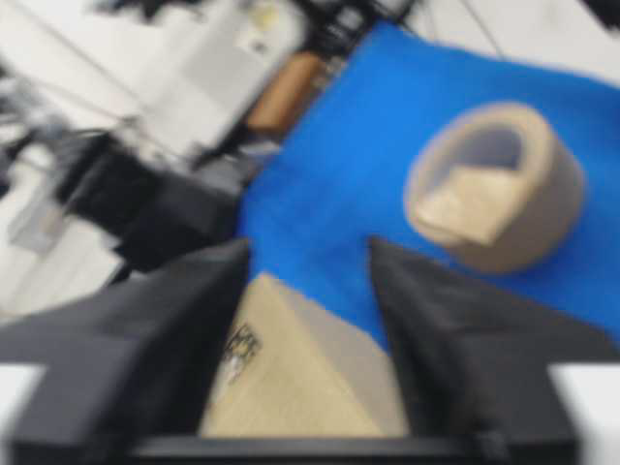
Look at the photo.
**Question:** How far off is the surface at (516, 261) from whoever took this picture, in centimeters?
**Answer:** 38.6 cm

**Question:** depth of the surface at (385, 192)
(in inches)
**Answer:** 20.8 in

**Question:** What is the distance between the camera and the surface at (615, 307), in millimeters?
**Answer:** 327 mm

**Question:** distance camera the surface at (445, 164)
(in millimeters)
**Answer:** 436 mm

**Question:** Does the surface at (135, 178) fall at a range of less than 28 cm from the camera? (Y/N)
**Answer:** N

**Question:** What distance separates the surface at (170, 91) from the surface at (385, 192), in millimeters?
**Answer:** 2696 mm

